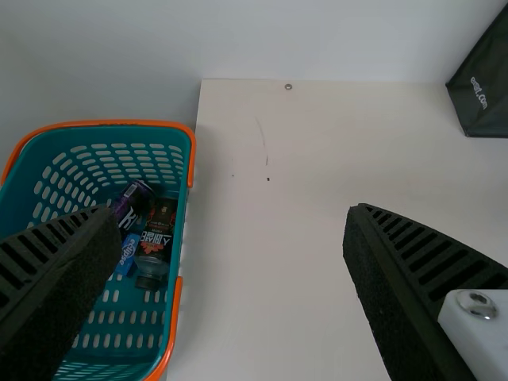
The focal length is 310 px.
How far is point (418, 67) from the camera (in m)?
0.57
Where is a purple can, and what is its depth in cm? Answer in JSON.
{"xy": [135, 202], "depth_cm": 57.2}
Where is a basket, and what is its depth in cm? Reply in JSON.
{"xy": [69, 167], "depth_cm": 53.7}
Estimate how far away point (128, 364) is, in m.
0.47
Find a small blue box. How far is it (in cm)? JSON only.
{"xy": [129, 245], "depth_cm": 56.6}
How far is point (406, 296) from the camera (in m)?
0.07
